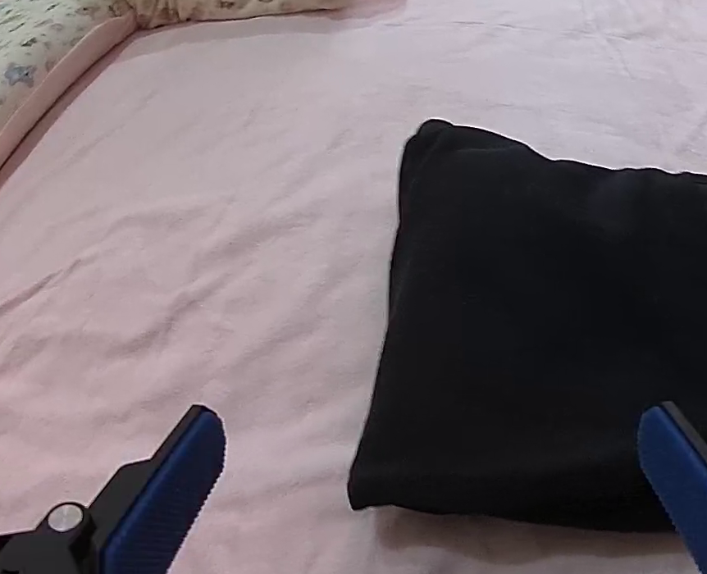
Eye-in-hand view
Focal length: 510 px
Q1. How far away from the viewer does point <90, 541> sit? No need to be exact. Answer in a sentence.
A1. Its depth is about 7 cm.

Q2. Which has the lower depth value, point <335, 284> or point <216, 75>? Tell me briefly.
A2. Point <335, 284>, I think.

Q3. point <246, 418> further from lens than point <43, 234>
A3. No

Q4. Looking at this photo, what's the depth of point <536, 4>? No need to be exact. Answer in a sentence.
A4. It's about 60 cm away.

